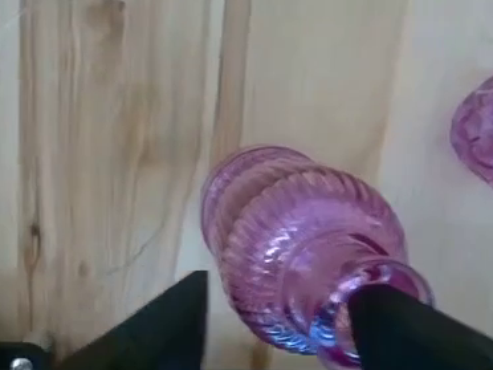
(1) sideways and vertical correction to aim the gripper at the pink ribbed vase seen at (302, 251)?
Solution: Right: 0.004 meters, up: 0.011 meters
(2) Distance of the pink ribbed vase seen at (302, 251) from the lens?
1: 0.059 meters 2: 0.194 meters 3: 0.032 meters 4: 0.107 meters
Solution: 4
